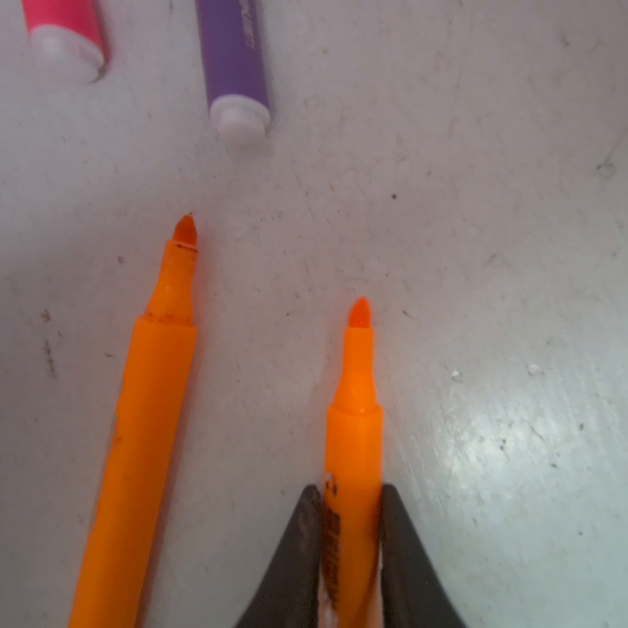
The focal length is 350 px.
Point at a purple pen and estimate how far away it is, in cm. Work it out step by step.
Position in the image: (231, 77)
Opposite edges: (204, 74), (263, 67)
Apparent size = √((263 - 204)² + (74 - 67)²) = 59 px
Real size ≈ 1.5 cm
Distance from the camera = focal length × real size / apparent size = 350 × 1.5 / 59 = 8.9 cm
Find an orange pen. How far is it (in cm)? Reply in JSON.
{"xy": [116, 559], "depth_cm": 8.5}
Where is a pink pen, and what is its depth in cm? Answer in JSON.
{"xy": [64, 31], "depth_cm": 8.6}
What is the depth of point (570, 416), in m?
0.097
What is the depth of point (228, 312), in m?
0.097
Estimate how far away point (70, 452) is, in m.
0.096
